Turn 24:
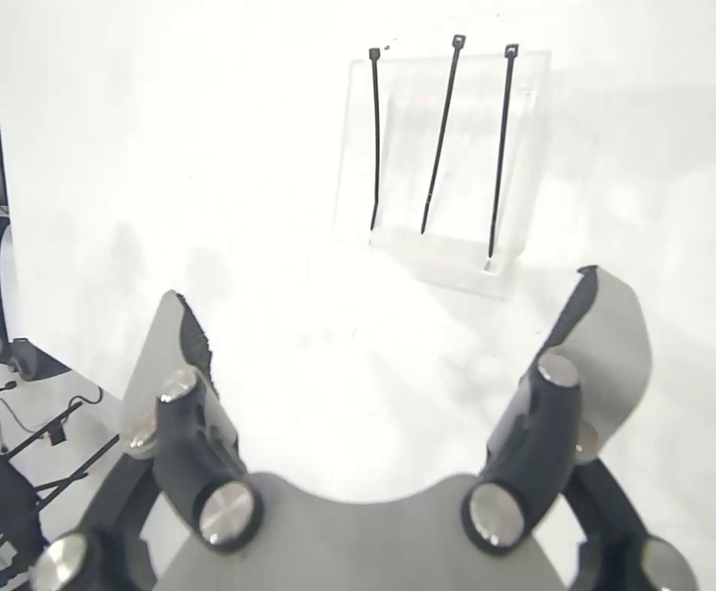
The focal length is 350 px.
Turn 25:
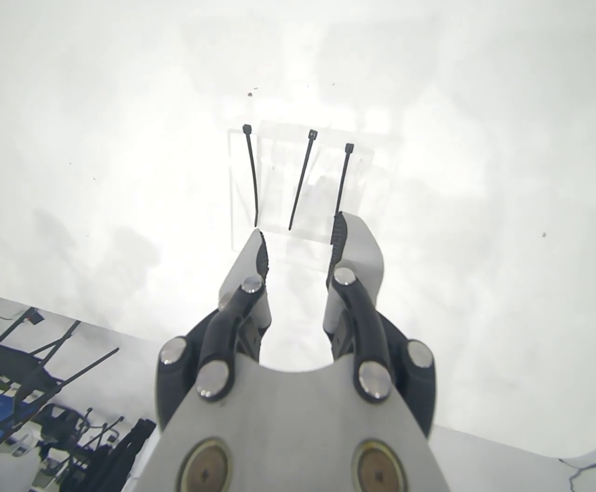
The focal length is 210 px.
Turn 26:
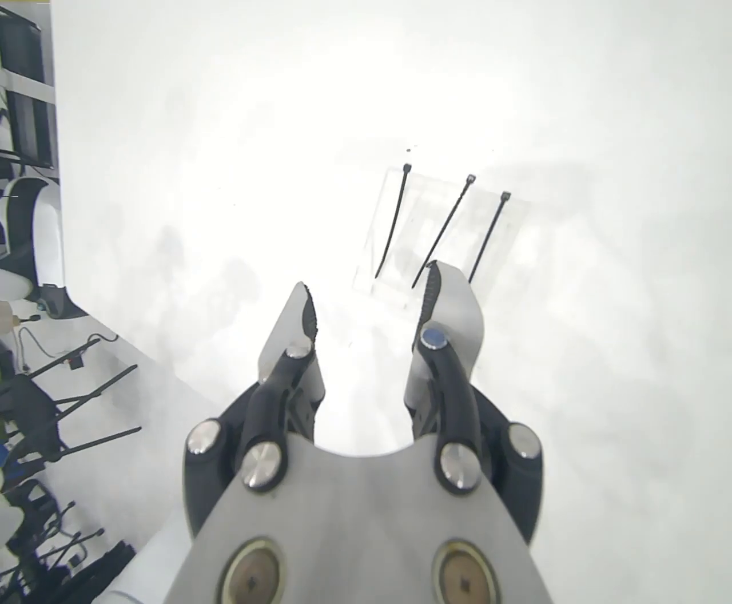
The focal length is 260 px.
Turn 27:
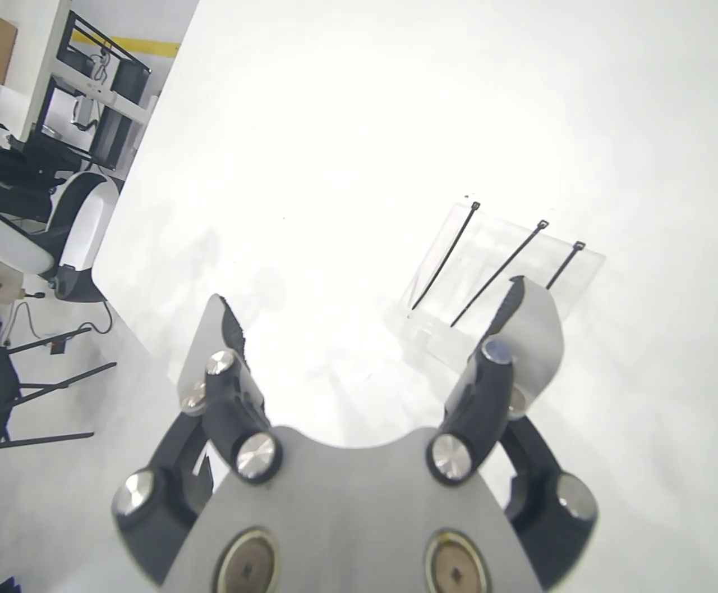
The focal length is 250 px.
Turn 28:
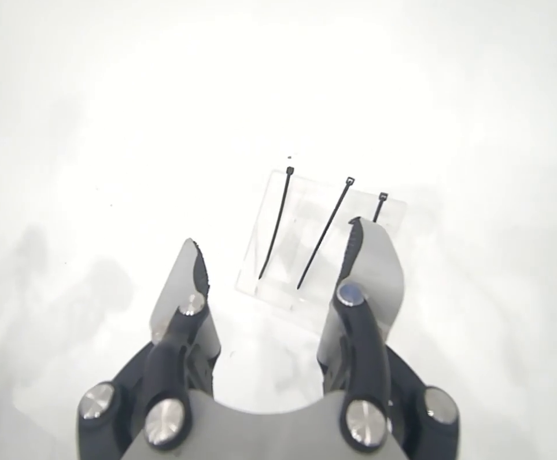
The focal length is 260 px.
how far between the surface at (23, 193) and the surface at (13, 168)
Estimated: 35 millimetres.

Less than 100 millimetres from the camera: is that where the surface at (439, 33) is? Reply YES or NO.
NO

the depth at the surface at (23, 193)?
329 millimetres, roughly.

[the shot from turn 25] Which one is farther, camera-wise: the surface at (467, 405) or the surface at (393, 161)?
the surface at (467, 405)

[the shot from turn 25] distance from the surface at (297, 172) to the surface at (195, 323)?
282 millimetres or so.

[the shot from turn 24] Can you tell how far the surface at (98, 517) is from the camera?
Its depth is about 80 millimetres.

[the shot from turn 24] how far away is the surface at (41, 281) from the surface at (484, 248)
roughly 578 millimetres

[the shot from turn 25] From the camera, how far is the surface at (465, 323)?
Maybe 213 millimetres.

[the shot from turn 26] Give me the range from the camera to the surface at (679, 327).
Roughly 164 millimetres from the viewpoint.

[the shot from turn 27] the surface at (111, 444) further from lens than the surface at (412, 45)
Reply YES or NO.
YES

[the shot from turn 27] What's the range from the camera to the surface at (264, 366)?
I'd estimate 289 millimetres.

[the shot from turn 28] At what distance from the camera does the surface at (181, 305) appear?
About 90 millimetres from the camera.

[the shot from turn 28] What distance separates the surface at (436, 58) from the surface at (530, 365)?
approx 230 millimetres

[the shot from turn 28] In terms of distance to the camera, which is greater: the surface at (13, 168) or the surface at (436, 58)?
The surface at (13, 168), I'd say.

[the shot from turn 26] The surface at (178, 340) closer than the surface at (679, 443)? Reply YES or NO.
NO

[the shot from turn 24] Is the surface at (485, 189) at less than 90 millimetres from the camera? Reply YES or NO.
NO

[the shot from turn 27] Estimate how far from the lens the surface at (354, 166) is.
Its depth is about 266 millimetres.

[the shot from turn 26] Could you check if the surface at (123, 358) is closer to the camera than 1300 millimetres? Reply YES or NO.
NO

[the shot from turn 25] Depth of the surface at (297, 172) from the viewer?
177 millimetres from the camera.

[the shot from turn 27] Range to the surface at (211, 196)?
350 millimetres from the camera.

